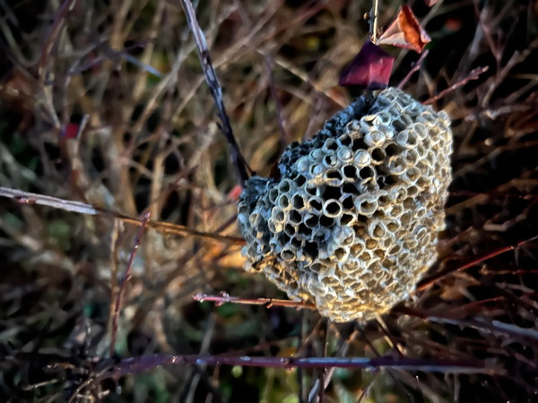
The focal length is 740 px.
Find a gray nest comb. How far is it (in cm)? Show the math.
Position in the image: (353, 208)
Edge pixels: (285, 290), (432, 109)
Span in the image = √((432 − 285)² + (290 − 109)²) = 233 px
Real span ≈ 8.7 cm
Distance from the camera = focal length × real span / span in the image = 740 × 8.7 / 233 = 27.6 cm
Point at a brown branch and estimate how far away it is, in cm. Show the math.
Position in the image: (300, 362)
Edge pixels: (99, 365), (501, 369)
Span in the image = √((501 − 99)² + (369 − 365)²) = 402 px
Real span ≈ 14.1 cm
Distance from the camera = focal length × real span / span in the image = 740 × 14.1 / 402 = 26.0 cm
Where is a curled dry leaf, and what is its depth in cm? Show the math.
Position in the image: (405, 31)
Edge pixels: (389, 26), (430, 40)
Span in the image = √((430 − 389)² + (40 − 26)²) = 43 px
Real span ≈ 1.5 cm
Distance from the camera = focal length × real span / span in the image = 740 × 1.5 / 43 = 25.8 cm
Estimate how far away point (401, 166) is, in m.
0.267
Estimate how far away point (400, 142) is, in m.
0.265
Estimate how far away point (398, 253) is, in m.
0.284
